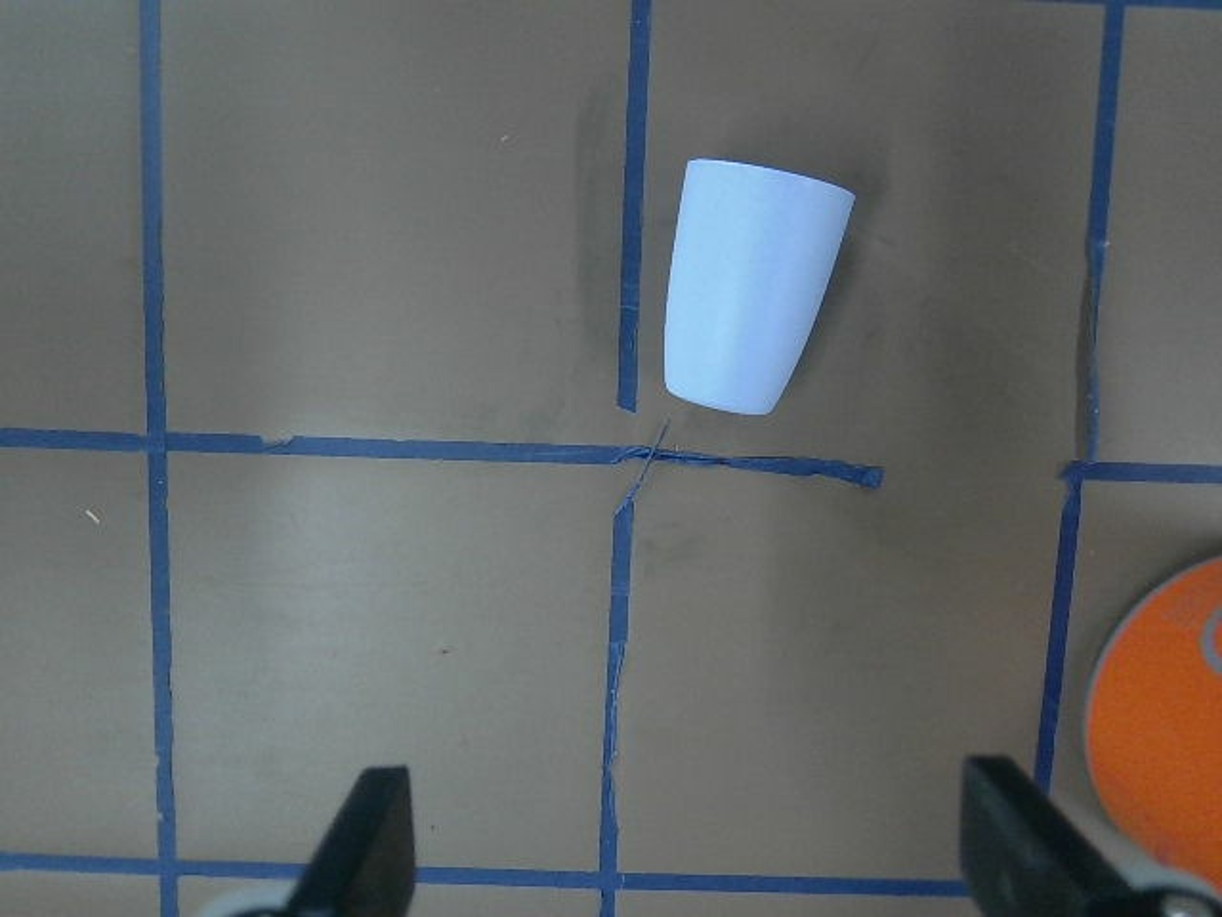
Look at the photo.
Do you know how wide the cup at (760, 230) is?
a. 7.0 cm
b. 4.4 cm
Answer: a.
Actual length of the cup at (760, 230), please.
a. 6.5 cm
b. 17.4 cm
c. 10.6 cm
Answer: c.
